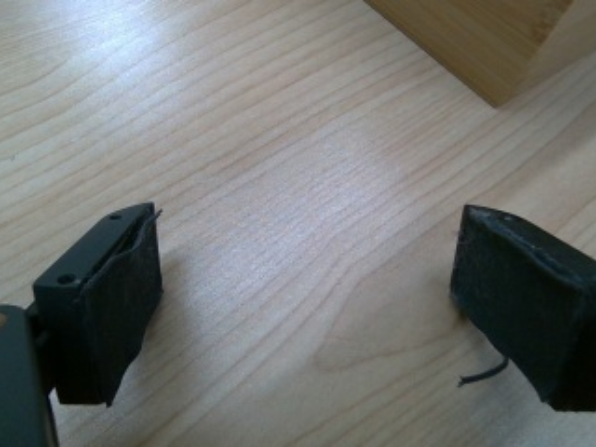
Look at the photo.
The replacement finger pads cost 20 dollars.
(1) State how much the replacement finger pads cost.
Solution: 20 dollars
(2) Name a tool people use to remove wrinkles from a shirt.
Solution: A clothes iron
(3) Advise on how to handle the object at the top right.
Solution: Move the gripper over to it first, then grip it gently by two opposite sides.
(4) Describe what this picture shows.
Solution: Two dark gripper fingers are open above a light wood-grain surface, with part of a brown wooden-looking object at the top right.
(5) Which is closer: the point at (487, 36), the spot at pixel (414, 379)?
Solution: The spot at pixel (414, 379).
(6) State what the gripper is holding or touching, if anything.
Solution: Nothing between its fingers
